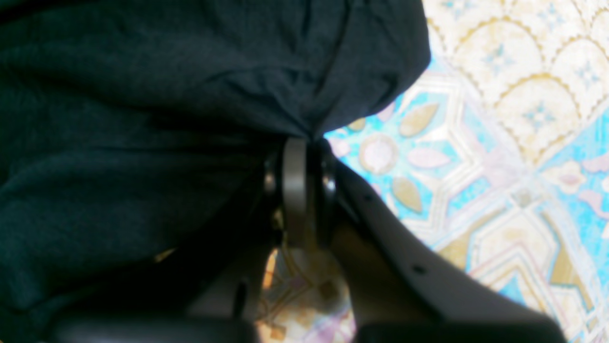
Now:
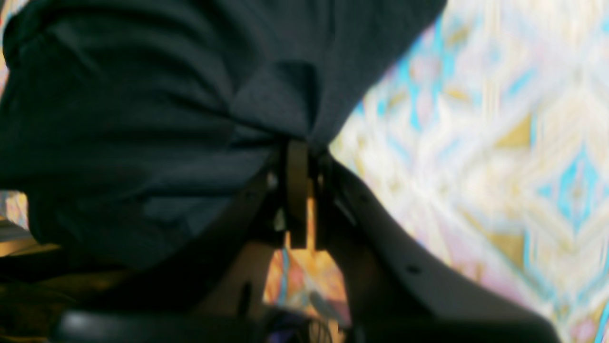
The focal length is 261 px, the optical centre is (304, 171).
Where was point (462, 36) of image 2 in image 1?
[423, 123]
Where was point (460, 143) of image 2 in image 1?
hidden
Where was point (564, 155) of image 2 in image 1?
[493, 274]
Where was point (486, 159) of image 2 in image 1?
hidden
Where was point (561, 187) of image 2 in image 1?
hidden
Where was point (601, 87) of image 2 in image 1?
[536, 214]
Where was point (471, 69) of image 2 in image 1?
[426, 165]
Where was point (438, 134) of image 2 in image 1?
hidden
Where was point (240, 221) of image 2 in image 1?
on the gripper
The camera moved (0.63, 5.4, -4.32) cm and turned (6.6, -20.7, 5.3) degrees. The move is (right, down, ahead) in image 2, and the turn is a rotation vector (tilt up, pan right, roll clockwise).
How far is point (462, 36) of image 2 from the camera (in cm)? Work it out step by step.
In image 1: (423, 123)
Lens distortion: small
With the camera's turn undone = (423, 123) rotated by (-6.6, 20.7, -5.3) degrees = (557, 126)
Parallax in x = 557 - 462 = 95 px
Pixels from centre = 557 - 304 = 253 px
Depth = (focal length * move right - pixels from centre * move ahead) / parallax = (261 * 0.63 - 253 * (-4.32)) / 95 = (164.43 - (-1092.96)) / 95 = 1257.39 / 95 = 13.2 cm
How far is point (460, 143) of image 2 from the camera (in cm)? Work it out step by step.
In image 1: hidden, so can't triangulate
Estimated depth: about 13.3 cm
